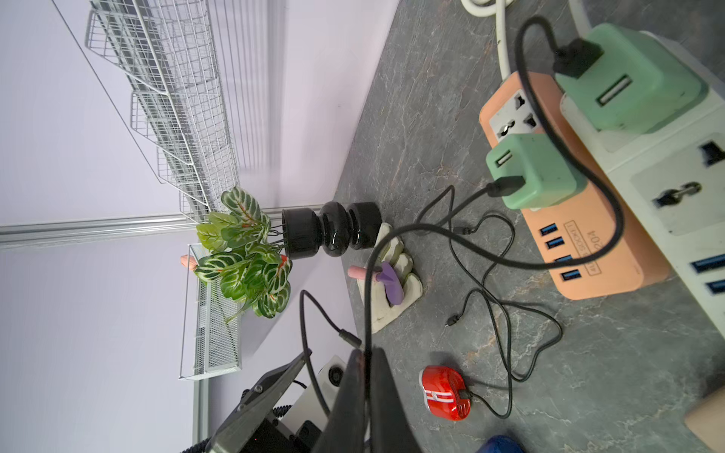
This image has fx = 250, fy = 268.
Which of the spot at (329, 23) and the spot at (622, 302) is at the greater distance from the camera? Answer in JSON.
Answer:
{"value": "spot at (329, 23)"}
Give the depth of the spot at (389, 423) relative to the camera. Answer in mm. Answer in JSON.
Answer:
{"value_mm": 61}
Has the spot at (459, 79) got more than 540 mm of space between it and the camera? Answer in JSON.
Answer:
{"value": false}
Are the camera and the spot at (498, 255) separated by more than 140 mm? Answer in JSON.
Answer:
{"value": true}
